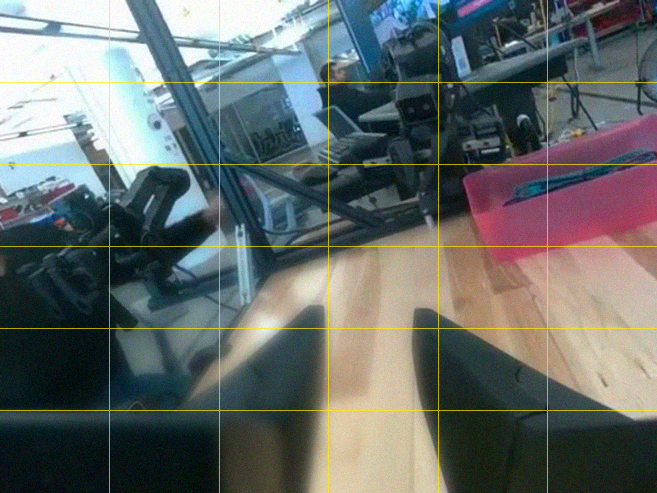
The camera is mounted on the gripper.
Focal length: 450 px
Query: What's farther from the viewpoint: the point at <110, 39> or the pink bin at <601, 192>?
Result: The point at <110, 39>.
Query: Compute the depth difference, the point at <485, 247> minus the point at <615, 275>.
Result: 154 millimeters.
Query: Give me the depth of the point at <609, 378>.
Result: 304 millimeters.
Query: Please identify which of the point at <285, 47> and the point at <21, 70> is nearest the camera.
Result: The point at <21, 70>.
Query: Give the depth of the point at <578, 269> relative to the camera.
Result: 439 millimeters.
